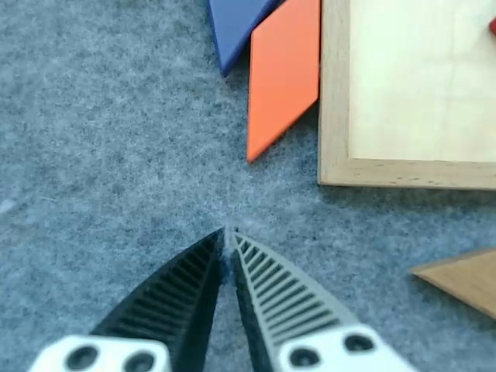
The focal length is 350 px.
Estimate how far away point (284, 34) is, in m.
0.124
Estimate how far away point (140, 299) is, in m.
0.089
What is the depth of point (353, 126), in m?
0.128
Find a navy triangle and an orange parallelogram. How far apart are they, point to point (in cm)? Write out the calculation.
Navy triangle: at (235, 18), depth ≈ 12.5 cm
Orange parallelogram: at (287, 39), depth ≈ 12.4 cm
Difference across the image ≈ 2.0 cm
Depth difference = 12.5 - 12.4 = 0.1 cm
Straight-line distance = √(difference across the image² + depth difference²) = √(2.0² + 0.1²) = 2.0 cm
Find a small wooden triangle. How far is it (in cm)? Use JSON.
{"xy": [467, 277], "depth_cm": 11.6}
